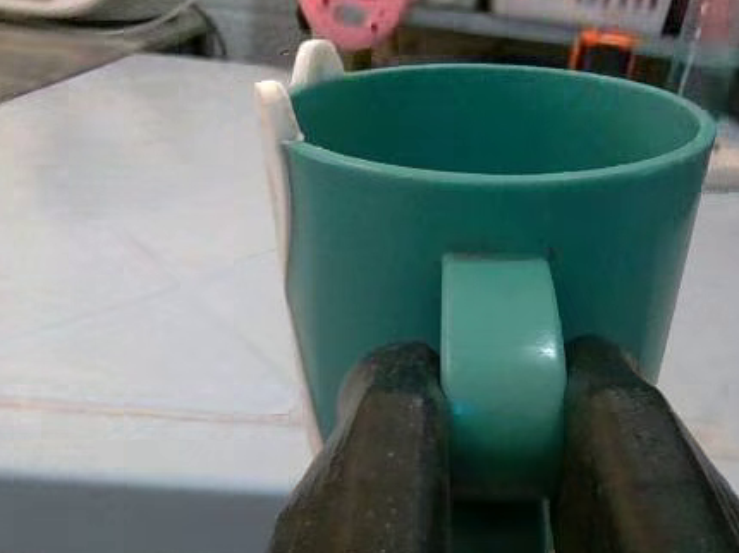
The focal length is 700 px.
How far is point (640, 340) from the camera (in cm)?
12.0
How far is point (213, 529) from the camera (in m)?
0.224
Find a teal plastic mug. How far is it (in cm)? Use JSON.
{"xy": [485, 212], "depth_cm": 9.1}
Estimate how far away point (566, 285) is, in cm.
10.0
